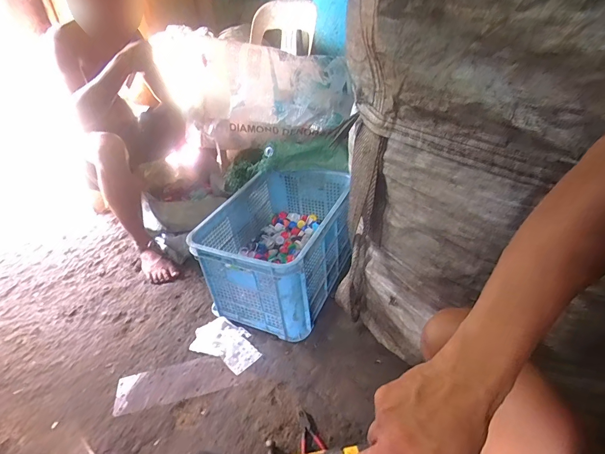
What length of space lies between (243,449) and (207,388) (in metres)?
0.203

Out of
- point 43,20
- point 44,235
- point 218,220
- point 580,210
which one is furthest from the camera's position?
point 43,20

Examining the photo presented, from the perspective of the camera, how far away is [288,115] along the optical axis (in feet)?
4.069

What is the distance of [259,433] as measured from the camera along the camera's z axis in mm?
858

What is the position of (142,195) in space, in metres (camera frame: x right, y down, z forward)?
(-0.606, -0.118, 1.357)

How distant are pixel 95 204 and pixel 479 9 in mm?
1753

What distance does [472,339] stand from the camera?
308mm

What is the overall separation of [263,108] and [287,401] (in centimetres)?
91.8

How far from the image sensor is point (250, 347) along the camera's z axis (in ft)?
3.486

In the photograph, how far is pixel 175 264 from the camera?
1372mm

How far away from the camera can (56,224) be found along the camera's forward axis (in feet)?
5.428

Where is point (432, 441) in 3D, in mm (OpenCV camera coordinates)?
(99, 164, 272)

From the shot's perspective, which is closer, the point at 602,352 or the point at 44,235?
the point at 602,352

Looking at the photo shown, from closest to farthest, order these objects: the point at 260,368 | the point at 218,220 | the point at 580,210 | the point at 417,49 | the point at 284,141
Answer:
the point at 580,210 < the point at 417,49 < the point at 260,368 < the point at 218,220 < the point at 284,141

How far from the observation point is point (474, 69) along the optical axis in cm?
47.1

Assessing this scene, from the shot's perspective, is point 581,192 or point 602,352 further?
point 602,352

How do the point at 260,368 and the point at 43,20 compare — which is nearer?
the point at 260,368

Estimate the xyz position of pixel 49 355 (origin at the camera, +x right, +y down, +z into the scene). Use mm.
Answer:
(-765, 389, 1081)

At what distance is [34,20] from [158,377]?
6.834 feet

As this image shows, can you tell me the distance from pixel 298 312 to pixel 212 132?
29.03 inches

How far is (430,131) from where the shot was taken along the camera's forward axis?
564 mm

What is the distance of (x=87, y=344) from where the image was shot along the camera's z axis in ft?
3.647

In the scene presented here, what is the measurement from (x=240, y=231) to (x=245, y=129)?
1.217ft
